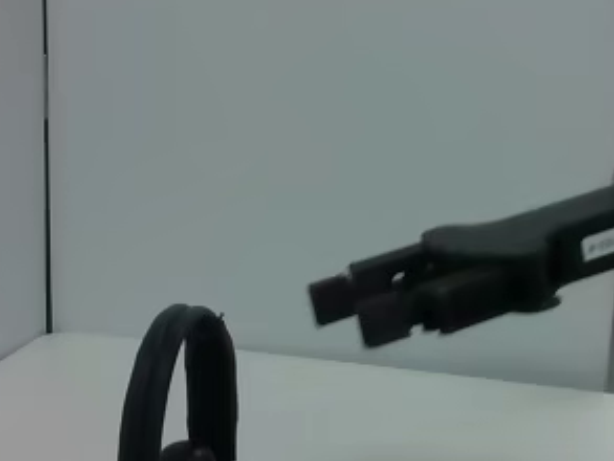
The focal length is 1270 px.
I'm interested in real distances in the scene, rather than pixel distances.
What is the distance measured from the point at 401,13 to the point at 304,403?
26.2 cm

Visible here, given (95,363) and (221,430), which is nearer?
(221,430)

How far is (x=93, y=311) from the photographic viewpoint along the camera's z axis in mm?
934

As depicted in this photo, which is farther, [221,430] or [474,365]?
[474,365]

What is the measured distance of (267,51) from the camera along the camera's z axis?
866 mm

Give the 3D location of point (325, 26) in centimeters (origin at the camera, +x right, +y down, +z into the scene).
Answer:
(1.2, -13.6, 85.3)

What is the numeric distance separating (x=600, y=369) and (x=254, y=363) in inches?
9.18

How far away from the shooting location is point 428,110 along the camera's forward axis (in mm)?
851

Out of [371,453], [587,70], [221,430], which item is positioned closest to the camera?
[221,430]

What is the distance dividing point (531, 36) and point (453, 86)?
5.8 cm

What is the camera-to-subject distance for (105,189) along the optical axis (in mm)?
911

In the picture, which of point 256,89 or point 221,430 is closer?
point 221,430

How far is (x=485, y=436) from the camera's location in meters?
0.761

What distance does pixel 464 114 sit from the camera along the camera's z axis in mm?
847

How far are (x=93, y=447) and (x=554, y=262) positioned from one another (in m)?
0.310

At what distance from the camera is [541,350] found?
87.0cm

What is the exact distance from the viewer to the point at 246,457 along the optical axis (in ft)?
2.353

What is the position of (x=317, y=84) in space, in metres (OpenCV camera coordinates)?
(0.007, -0.099, 0.863)

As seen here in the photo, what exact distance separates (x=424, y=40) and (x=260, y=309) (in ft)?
0.724

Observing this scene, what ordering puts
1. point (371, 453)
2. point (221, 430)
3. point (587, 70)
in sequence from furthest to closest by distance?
point (587, 70) > point (371, 453) > point (221, 430)

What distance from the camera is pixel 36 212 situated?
90.6cm

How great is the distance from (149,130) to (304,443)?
0.270 m

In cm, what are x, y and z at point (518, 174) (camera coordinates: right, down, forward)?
(13.9, -3.7, 84.8)
